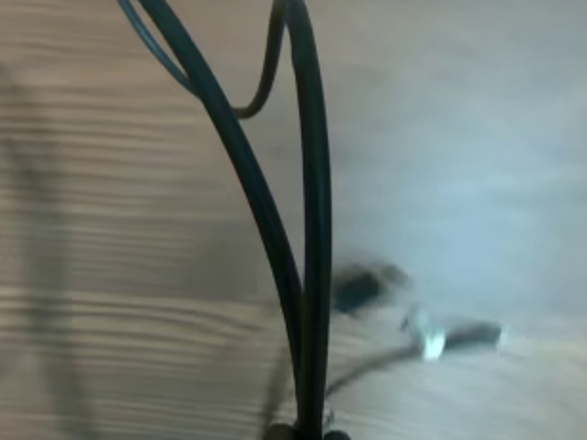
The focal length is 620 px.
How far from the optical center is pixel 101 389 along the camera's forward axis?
324mm

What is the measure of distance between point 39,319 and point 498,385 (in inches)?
9.47

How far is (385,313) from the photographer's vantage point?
1.030ft

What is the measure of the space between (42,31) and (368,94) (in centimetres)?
17.7

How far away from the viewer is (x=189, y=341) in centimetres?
32.1

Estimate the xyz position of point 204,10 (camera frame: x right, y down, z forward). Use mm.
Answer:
(-46, -110, 332)

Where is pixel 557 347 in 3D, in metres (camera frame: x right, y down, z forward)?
(0.134, 0.065, 0.306)

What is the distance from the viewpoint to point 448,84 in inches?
12.53

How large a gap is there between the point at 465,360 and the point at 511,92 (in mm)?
139

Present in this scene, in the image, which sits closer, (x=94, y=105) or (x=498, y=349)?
(x=498, y=349)

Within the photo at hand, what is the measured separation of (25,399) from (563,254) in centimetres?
28.8

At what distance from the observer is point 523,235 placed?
0.31 metres

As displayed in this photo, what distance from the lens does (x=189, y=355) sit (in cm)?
32.1

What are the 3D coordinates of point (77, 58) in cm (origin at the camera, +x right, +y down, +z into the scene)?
(-11.4, -8.6, 33.5)

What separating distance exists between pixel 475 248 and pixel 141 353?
180mm

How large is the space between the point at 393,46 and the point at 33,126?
0.19 m

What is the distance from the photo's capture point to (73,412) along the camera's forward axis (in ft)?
1.06

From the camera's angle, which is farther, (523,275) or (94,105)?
(94,105)

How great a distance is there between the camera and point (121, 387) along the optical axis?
0.32 meters

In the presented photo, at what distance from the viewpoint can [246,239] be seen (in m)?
0.32
